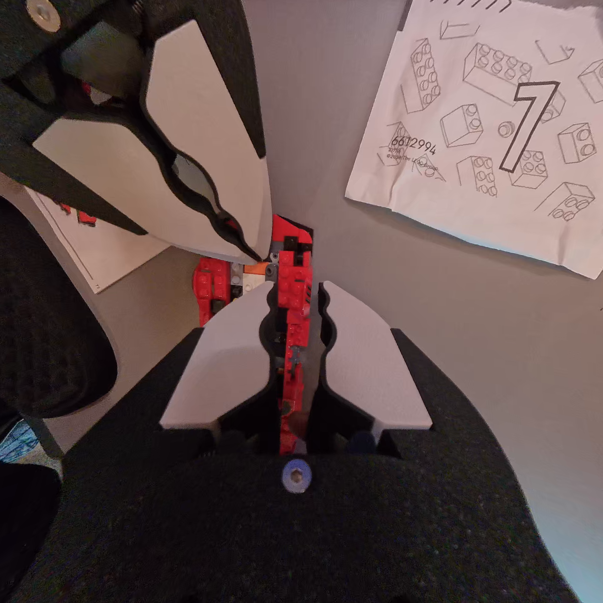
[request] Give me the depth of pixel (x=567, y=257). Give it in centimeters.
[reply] 12.7
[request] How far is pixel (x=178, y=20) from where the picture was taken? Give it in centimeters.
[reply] 7.0
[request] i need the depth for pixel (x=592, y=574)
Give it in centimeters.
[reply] 17.6
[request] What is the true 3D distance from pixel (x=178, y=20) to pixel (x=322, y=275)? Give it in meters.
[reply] 0.119
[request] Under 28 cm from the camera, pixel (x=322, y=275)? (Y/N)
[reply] Y
